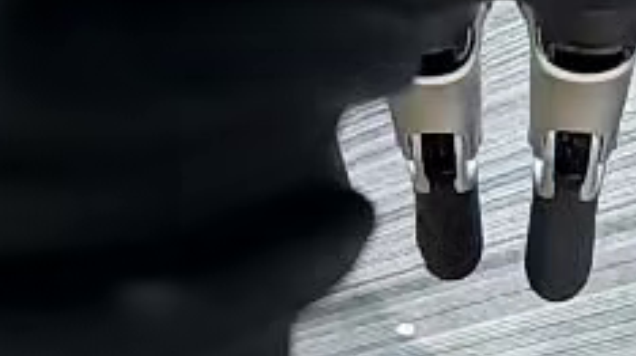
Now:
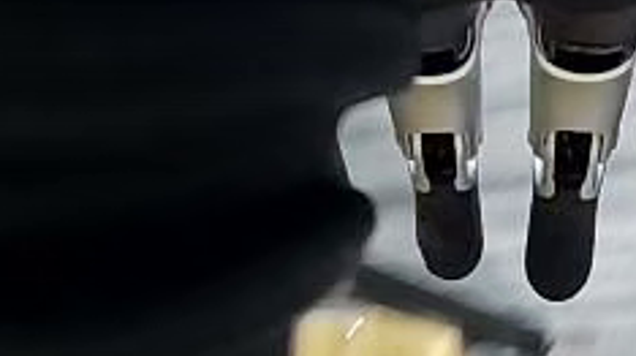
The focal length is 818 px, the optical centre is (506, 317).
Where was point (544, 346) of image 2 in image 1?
out of view
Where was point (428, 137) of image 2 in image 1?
on the gripper
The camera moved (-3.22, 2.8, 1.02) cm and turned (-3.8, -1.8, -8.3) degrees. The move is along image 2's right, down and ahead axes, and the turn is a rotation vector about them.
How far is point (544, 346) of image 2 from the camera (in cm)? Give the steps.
Same point in image 1: out of view, so can't triangulate
Depth by eye ≈ 63.6 cm
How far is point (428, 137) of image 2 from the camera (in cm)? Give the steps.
Same point in image 1: it moves with the camera, so can't triangulate
Depth by eye ≈ 13.3 cm
